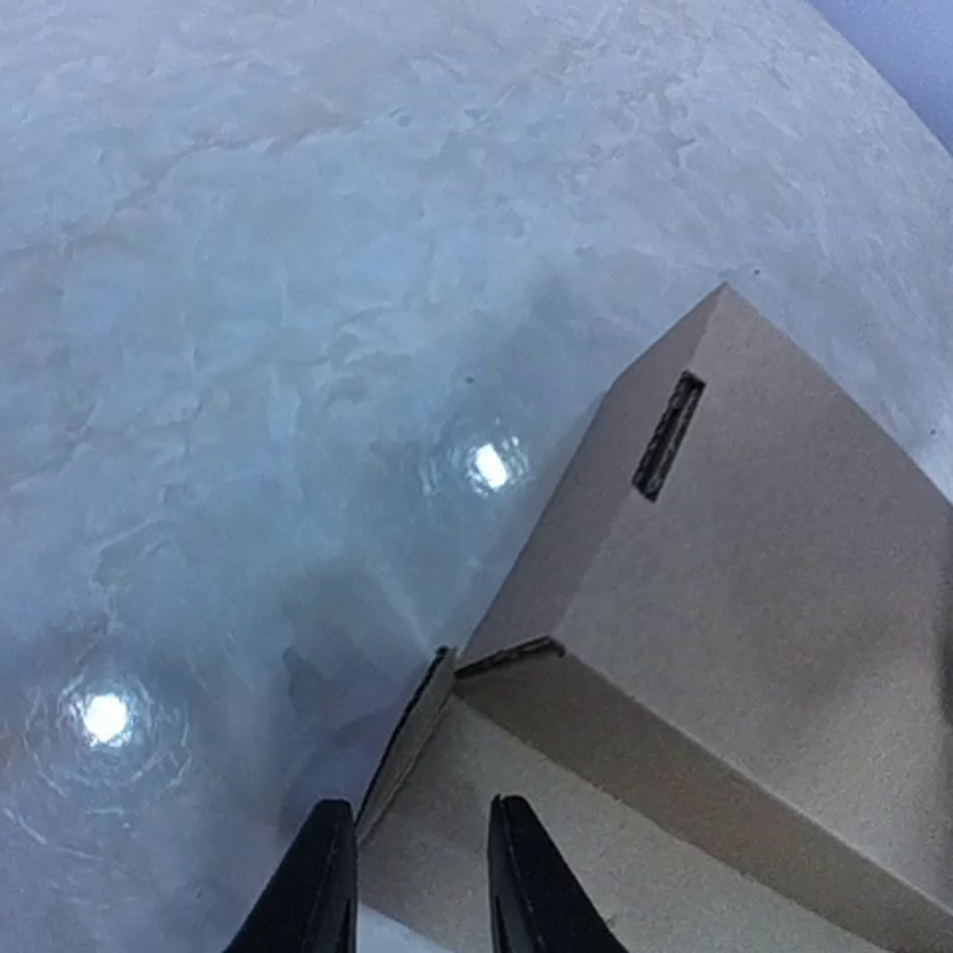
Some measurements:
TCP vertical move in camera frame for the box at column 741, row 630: up
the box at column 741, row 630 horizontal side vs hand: right
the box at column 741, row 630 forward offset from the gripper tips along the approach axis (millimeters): 23
